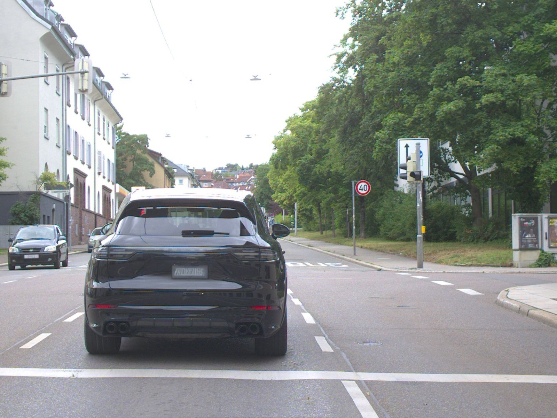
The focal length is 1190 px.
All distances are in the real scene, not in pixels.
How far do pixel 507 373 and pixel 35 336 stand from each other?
557cm

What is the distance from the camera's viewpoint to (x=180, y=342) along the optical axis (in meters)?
10.9

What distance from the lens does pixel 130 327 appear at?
35.8ft

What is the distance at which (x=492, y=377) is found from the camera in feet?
35.7

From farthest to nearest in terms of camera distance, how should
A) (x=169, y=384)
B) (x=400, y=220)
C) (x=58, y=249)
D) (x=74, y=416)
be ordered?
(x=400, y=220)
(x=58, y=249)
(x=169, y=384)
(x=74, y=416)

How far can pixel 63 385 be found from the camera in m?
9.90

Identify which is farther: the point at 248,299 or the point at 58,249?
the point at 58,249

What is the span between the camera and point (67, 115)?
70603 mm

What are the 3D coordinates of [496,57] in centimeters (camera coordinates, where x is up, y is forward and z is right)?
(531, 4233, 771)

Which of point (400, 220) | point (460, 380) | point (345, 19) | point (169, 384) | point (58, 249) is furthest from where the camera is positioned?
point (400, 220)

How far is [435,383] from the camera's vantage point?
10376 mm

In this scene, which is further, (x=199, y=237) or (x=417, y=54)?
(x=417, y=54)

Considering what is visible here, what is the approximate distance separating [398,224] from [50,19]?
2243 centimetres

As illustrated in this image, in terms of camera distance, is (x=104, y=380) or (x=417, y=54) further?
(x=417, y=54)

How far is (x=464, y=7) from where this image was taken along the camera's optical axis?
38546 mm

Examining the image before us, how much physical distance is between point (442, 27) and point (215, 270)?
31520 millimetres

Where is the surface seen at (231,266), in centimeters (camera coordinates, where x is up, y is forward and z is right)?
(-51, 1072, -42)

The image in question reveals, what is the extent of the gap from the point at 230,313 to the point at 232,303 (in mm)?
167

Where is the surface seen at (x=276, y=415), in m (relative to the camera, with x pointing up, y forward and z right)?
(-1.49, 8.64, -0.02)

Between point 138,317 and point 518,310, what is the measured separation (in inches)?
331

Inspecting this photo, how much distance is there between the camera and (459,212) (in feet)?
188

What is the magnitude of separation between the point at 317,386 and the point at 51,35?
57.6 metres

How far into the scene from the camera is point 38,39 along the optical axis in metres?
65.0
